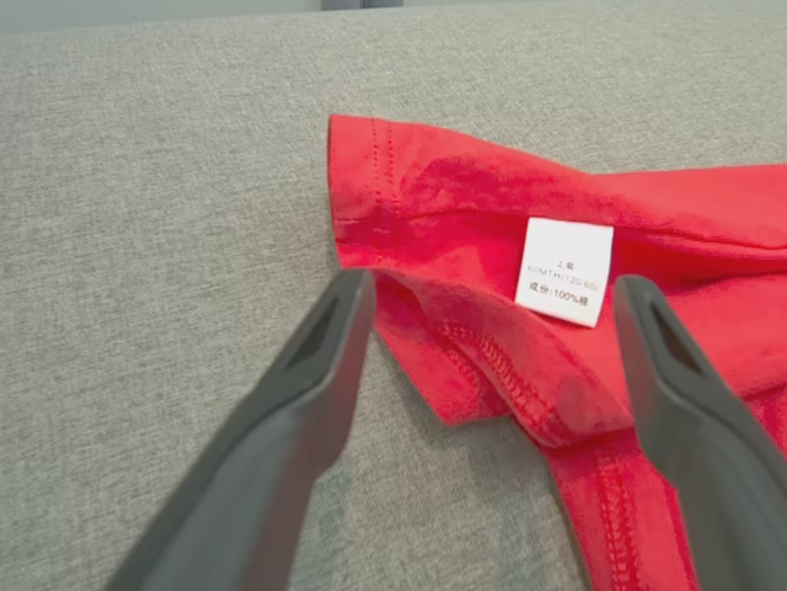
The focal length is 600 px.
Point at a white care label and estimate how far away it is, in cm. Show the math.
Location: (566, 260)
Opposite edges: (556, 317), (573, 222)
Span in pixels = sqrt((573 - 556)**2 + (317 - 222)**2) = 97 px
Actual span ~ 2.8 cm
Depth = focal length * actual span / span in pixels = 600 * 2.8 / 97 = 17.3 cm
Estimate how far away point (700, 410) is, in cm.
7.5
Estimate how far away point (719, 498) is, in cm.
6.7
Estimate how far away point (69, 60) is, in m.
0.229
